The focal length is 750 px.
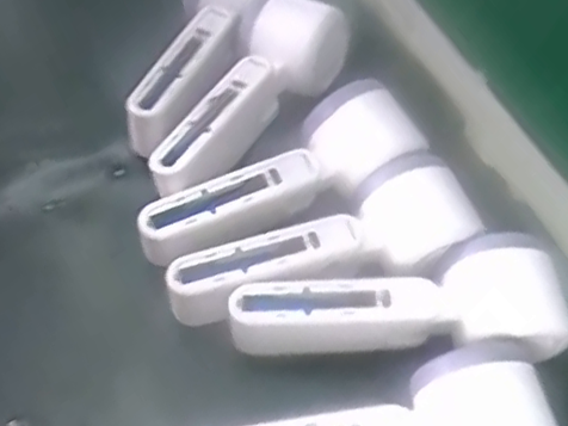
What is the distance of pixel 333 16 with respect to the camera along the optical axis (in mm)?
445

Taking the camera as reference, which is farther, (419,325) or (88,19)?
(88,19)

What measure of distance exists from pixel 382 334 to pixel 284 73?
0.547 ft

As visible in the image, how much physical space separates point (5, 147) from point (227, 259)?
0.542ft

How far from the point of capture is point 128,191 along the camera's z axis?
1.433ft

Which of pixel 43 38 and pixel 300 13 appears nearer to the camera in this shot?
pixel 300 13

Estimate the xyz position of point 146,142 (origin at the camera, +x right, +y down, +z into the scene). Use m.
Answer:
(-0.077, -0.039, 0.416)

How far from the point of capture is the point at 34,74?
819 mm

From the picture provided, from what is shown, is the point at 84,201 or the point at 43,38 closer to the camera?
the point at 84,201

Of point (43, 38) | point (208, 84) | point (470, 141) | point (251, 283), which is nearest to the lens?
point (251, 283)

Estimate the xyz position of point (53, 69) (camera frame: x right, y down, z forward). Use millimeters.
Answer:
(-259, -160, 831)

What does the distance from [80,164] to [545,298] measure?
10.55 inches

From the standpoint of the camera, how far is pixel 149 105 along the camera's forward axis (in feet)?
1.370

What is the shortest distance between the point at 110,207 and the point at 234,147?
0.080 meters

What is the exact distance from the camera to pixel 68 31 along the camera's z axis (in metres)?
0.790

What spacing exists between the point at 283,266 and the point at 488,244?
104 mm

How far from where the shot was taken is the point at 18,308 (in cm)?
43.3

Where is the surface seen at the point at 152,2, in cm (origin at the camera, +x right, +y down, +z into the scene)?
(-15.0, -24.0, 84.8)

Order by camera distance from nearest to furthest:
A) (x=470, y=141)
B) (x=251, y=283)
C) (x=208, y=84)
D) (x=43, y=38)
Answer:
(x=251, y=283), (x=208, y=84), (x=470, y=141), (x=43, y=38)

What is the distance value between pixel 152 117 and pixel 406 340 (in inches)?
7.16

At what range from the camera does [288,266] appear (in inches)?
14.76

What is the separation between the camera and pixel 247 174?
39.7 centimetres

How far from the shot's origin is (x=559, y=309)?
0.366 metres
